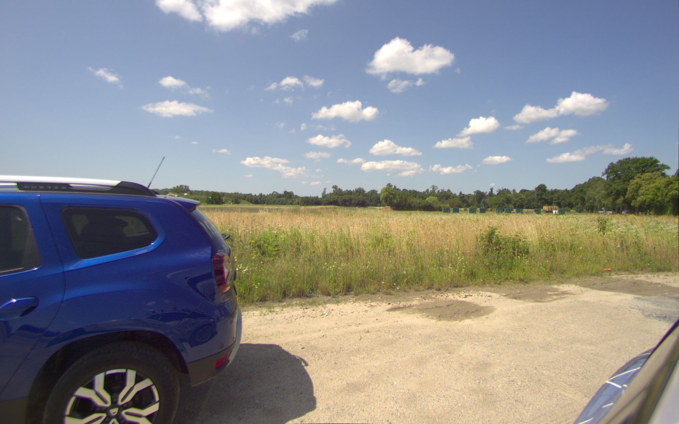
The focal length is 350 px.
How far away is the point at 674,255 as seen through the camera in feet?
31.3

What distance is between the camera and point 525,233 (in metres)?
11.5

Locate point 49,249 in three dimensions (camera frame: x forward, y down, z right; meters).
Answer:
(2.00, 0.23, -1.63)

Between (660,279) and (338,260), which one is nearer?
(338,260)

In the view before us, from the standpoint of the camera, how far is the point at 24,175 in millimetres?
2227

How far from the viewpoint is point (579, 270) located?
8.12 m

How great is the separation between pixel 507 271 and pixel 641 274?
11.3ft

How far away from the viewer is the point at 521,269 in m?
7.93

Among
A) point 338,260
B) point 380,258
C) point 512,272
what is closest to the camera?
point 338,260

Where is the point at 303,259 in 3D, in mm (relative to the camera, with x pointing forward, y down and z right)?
(7358, 1048, -648)

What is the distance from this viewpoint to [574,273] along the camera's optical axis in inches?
326

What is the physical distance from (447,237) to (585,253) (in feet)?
13.6

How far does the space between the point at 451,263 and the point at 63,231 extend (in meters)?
6.61

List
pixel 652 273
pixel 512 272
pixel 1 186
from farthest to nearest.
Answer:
pixel 652 273, pixel 512 272, pixel 1 186

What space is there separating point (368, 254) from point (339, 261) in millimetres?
689

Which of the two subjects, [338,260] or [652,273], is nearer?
[338,260]

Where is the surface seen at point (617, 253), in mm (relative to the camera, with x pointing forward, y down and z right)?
(9368, 1180, 7539)

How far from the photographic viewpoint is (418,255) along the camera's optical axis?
25.9 feet

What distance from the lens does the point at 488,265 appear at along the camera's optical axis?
26.3ft

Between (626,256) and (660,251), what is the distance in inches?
52.4

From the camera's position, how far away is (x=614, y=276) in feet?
26.4

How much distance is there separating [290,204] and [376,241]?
81.7 ft

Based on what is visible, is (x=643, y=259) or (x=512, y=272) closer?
(x=512, y=272)
